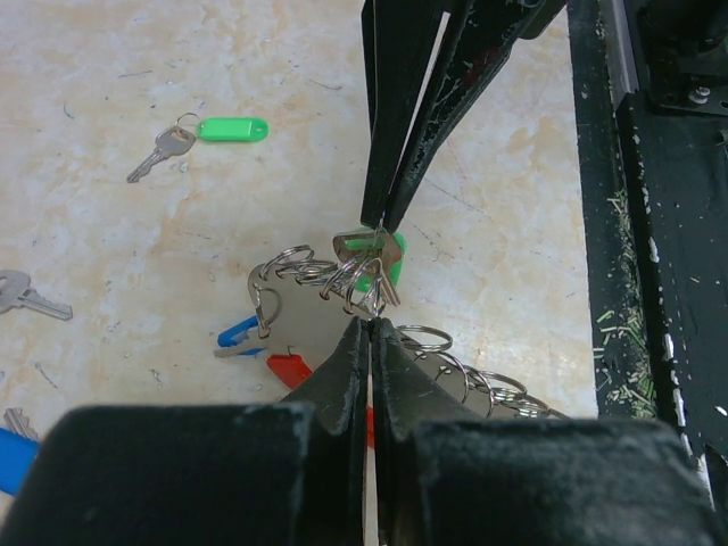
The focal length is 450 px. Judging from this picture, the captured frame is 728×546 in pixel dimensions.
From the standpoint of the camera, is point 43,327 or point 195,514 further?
point 43,327

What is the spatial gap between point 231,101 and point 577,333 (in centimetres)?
27.9

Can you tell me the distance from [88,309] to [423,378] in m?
0.22

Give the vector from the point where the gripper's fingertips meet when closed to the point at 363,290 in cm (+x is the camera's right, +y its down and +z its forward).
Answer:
(-0.3, -1.3, 0.4)

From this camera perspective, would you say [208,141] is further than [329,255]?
Yes

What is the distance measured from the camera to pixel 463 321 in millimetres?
251

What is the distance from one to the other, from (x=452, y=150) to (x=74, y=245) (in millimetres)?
248

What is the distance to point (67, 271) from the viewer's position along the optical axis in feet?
0.83

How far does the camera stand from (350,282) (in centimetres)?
14.9

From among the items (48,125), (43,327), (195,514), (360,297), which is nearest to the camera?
(195,514)

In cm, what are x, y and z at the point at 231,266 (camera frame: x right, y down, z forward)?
(-8.1, -0.4, 26.0)

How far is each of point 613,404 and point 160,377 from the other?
9.79 inches

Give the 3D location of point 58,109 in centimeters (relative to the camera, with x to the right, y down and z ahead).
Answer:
(-22.0, -11.6, 31.1)

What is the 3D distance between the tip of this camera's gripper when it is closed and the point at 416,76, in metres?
0.08

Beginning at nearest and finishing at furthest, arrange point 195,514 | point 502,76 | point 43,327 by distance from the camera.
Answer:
point 195,514
point 43,327
point 502,76

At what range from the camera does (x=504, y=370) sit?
0.786 ft

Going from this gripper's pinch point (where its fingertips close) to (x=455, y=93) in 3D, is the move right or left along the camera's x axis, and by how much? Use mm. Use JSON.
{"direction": "right", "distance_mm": 21}

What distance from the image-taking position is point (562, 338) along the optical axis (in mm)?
249

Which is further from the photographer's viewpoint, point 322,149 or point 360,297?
point 322,149

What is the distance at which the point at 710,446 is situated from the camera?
0.735 feet

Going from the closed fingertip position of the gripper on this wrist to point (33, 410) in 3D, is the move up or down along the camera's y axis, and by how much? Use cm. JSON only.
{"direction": "down", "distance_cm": 4.9}

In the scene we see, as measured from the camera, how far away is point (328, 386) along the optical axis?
8.9cm

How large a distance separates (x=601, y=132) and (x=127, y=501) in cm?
39.5

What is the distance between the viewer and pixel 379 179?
13.0 centimetres

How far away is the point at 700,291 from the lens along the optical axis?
0.26 meters

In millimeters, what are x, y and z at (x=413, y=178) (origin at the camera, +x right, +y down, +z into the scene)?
(13, -28, 129)

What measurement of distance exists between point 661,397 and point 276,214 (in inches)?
9.76
